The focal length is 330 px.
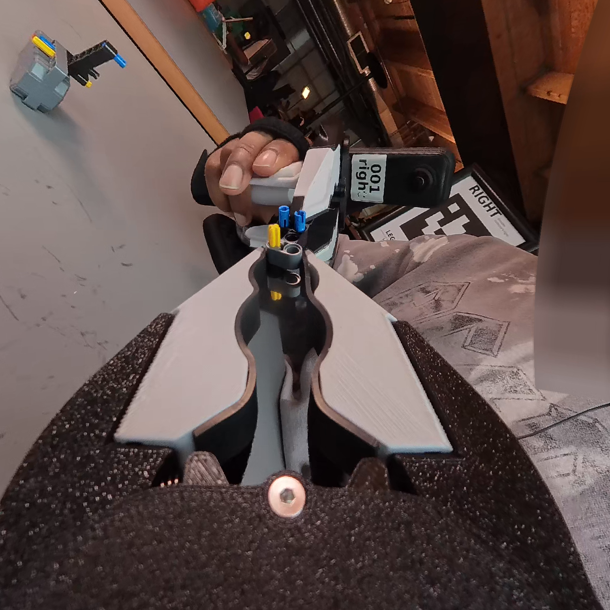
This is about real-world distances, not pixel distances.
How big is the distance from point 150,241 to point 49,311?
4.72 inches

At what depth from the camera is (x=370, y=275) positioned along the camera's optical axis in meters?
0.442

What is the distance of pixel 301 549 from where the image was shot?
4.8 centimetres

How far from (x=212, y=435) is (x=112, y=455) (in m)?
0.018

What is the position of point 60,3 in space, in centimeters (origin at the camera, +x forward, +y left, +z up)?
(33.3, 28.2, 34.7)

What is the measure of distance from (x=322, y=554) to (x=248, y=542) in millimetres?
10

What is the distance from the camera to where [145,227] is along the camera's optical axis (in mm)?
265

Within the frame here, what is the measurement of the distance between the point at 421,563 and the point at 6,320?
0.176 meters

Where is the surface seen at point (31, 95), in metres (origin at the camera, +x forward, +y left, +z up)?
(0.205, 0.192, 0.147)

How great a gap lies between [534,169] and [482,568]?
536.6 centimetres

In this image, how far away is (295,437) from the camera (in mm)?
283

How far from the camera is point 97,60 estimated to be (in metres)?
0.201

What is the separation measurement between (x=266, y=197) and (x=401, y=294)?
0.702ft

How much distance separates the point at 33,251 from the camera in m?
0.164

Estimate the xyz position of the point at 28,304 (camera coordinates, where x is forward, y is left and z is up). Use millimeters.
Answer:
(149, 135, 1)

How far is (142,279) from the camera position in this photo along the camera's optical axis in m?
0.231

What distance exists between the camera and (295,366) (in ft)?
1.306

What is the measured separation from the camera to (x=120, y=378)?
0.243ft
